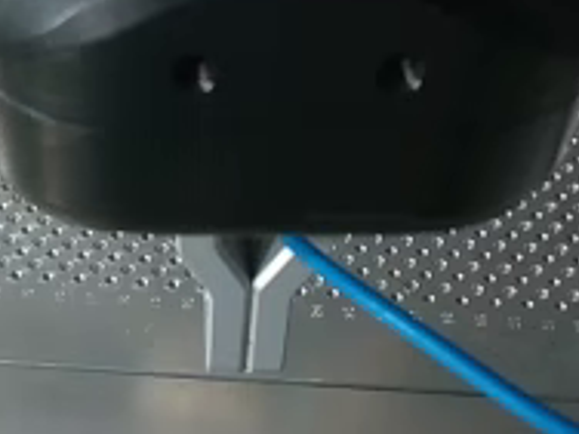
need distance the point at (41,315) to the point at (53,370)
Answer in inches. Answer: approximately 1.7 inches
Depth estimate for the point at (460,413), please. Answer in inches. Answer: approximately 21.1 inches
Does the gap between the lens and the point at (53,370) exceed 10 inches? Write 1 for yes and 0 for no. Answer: 1
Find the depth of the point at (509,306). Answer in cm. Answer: approximately 59.9 centimetres
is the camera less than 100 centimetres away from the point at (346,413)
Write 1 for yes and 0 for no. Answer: 1
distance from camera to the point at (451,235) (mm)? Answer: approximately 639 millimetres
